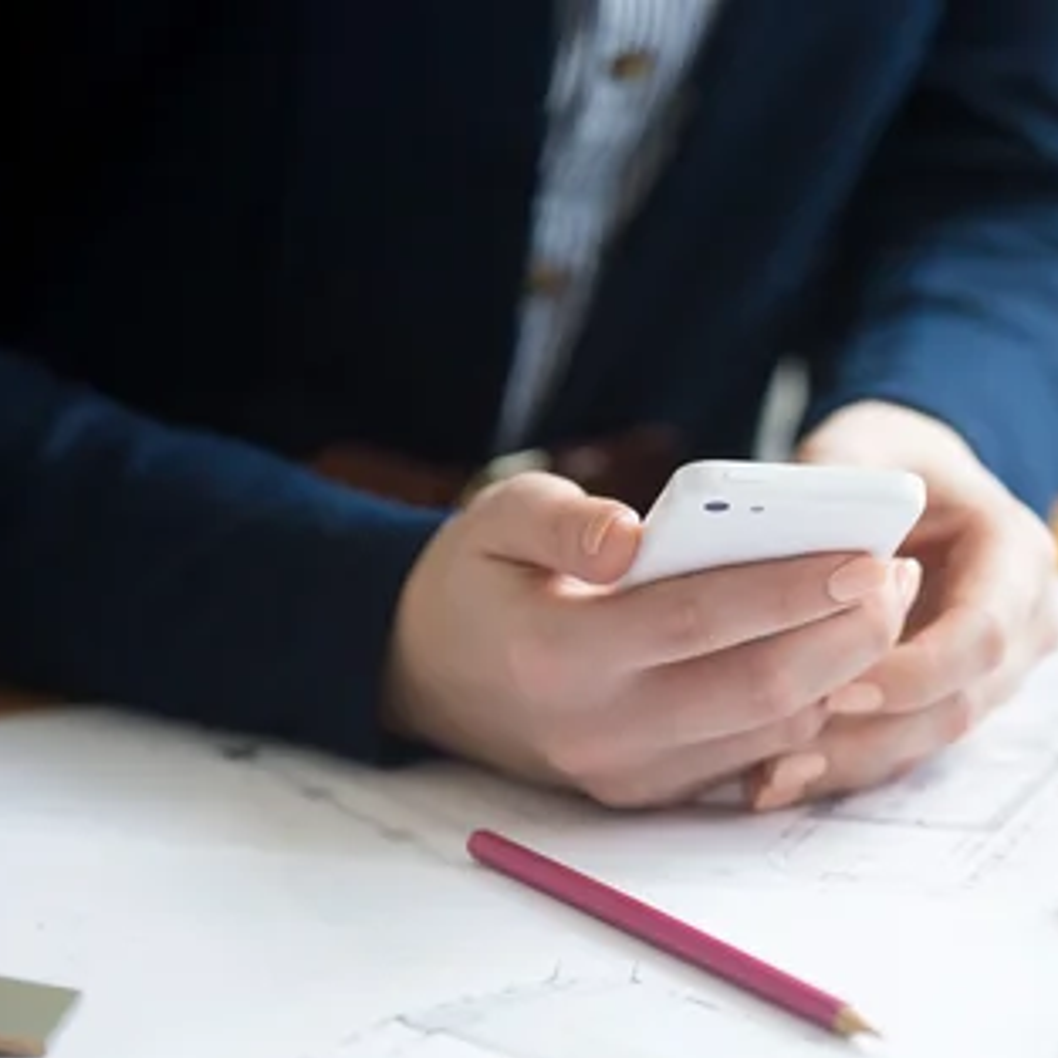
Q: I need the width of the red pencil at pixel <667, 934>. Measure in meters.
A: 0.008 m.
Q: If I'm looking through this camera, how far away is the white smartphone?
Options: 0.205 m | 0.881 m | 0.425 m | 1.826 m
A: 0.881 m
